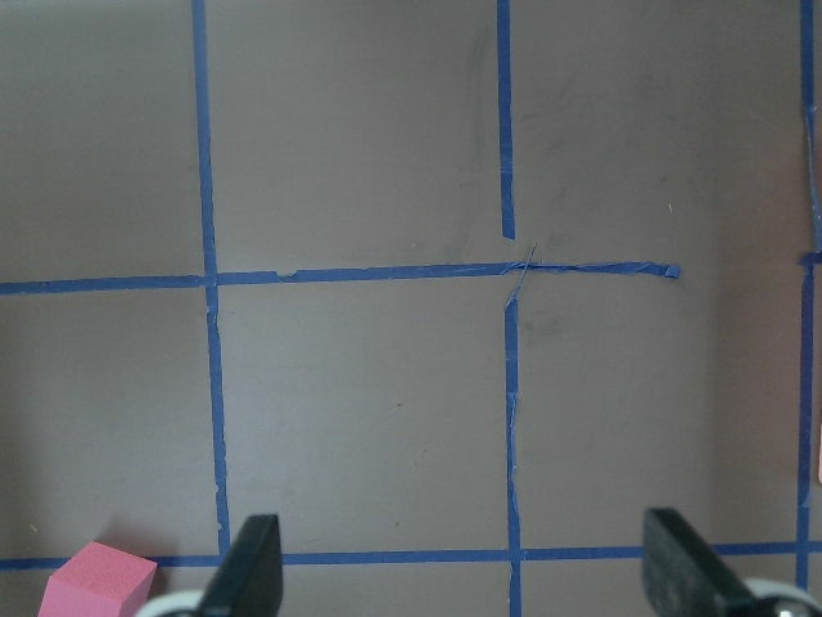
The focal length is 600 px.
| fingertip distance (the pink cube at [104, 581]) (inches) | 16.6 |
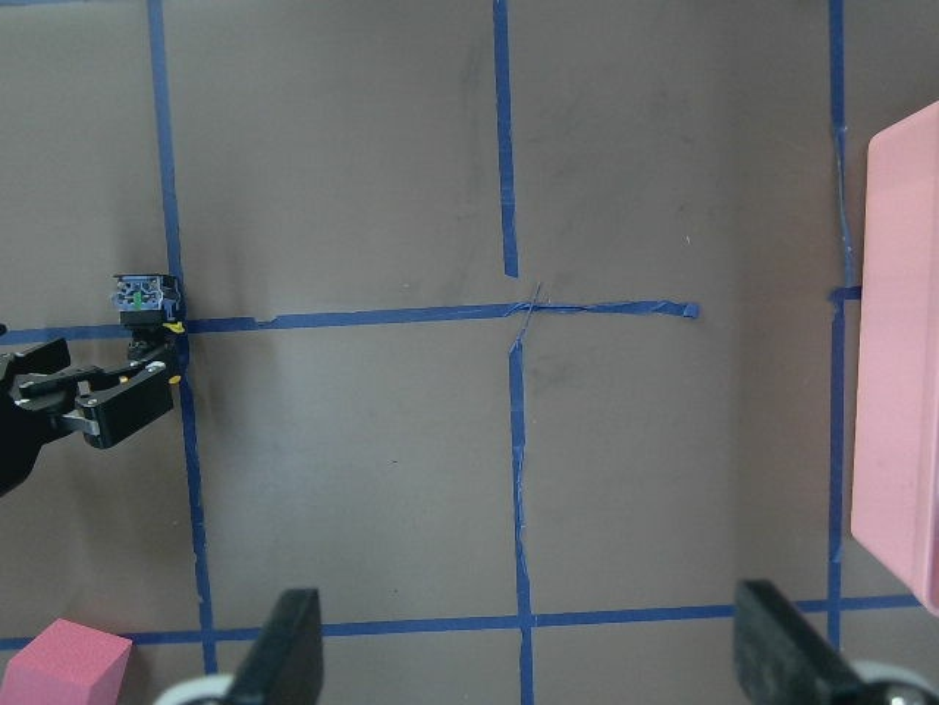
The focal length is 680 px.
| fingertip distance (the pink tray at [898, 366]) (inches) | 15.6 |
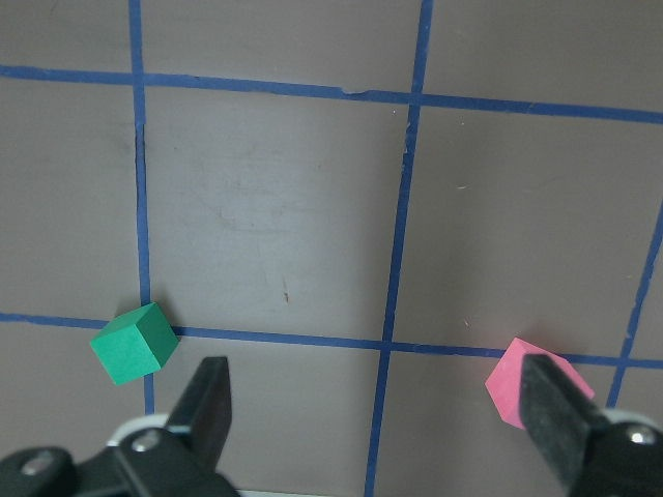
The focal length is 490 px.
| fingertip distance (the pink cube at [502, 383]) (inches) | 13.6 |
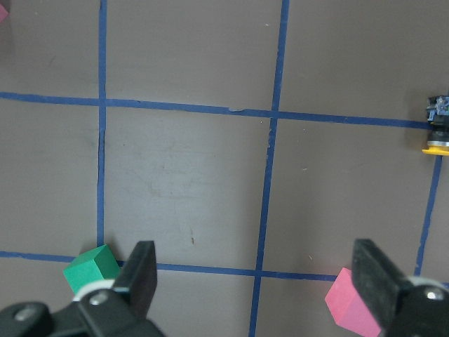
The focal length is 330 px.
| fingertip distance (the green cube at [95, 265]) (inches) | 14.0 |
